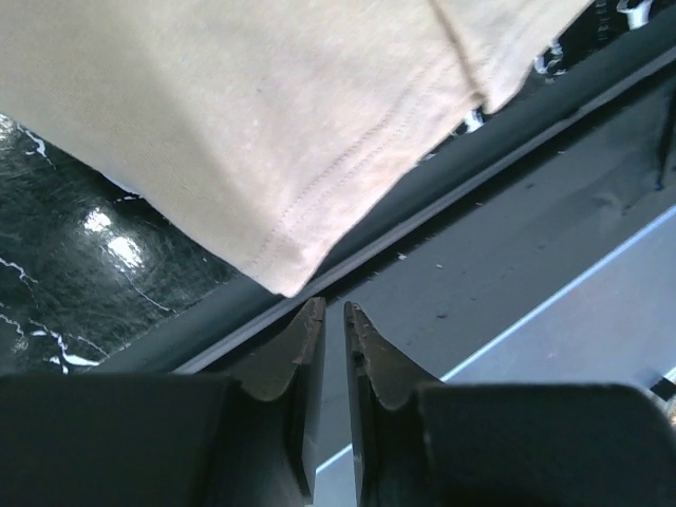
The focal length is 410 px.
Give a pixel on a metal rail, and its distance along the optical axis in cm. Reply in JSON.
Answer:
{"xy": [444, 202], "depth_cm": 21.1}

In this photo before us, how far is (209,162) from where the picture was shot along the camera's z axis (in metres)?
0.13

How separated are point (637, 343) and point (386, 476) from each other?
20.10 inches

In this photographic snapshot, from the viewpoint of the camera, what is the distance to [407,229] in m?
0.21

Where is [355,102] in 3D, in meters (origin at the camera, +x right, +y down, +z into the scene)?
(0.006, -0.055, 0.146)

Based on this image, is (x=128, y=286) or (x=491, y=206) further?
(x=491, y=206)

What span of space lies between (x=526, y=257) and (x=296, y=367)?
216mm

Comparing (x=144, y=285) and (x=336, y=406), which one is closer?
(x=144, y=285)

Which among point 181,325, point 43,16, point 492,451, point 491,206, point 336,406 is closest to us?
point 492,451

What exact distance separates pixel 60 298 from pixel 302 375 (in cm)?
10.2

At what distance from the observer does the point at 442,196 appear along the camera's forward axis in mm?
207

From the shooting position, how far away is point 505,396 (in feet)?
0.11

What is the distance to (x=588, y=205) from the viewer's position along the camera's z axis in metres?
0.26

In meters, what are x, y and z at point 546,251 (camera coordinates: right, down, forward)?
(0.135, -0.004, 0.267)

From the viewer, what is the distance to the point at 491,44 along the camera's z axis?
15.6cm

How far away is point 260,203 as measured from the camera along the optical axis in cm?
15.0

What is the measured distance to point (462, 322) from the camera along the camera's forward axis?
264 millimetres

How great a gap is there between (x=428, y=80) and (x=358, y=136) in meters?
0.03
